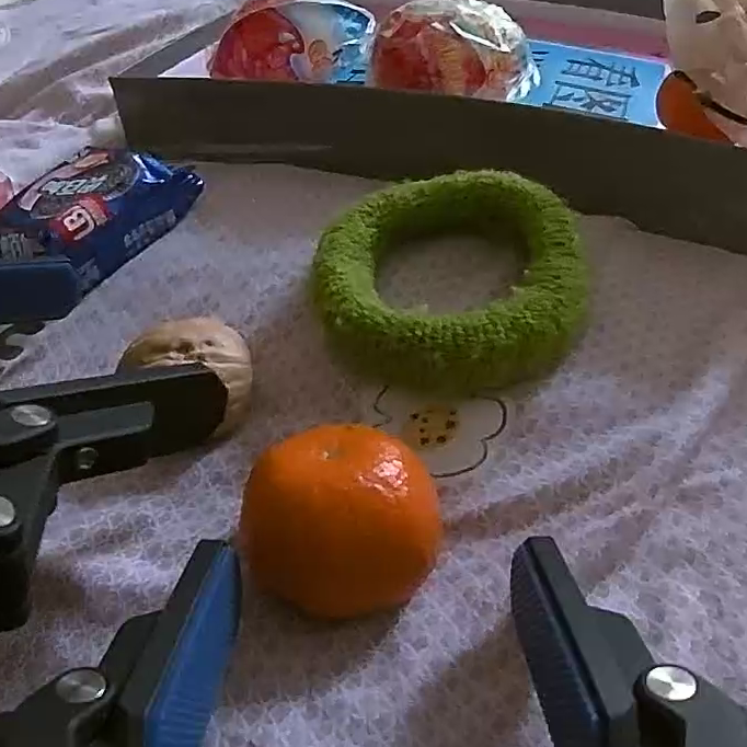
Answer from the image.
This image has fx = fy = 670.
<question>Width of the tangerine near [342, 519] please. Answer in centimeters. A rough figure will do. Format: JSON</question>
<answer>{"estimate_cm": 4}</answer>
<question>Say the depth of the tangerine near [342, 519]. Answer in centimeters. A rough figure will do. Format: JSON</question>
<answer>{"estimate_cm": 12}</answer>
